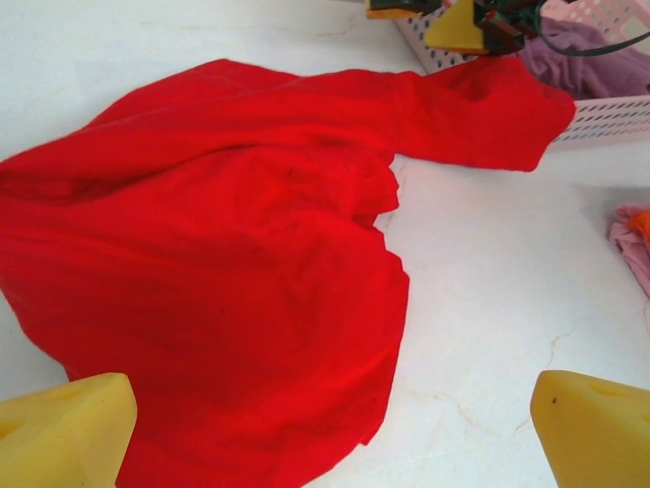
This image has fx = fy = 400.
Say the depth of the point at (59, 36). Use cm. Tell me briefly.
It's 33.5 cm away.
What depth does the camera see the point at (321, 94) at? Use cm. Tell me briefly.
It's about 26.4 cm away.
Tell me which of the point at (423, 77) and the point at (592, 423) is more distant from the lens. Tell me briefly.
The point at (423, 77) is the farther one.
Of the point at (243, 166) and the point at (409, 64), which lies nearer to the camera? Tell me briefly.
The point at (243, 166), it seems.
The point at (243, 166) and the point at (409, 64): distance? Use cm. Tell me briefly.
I get 31.6 cm.
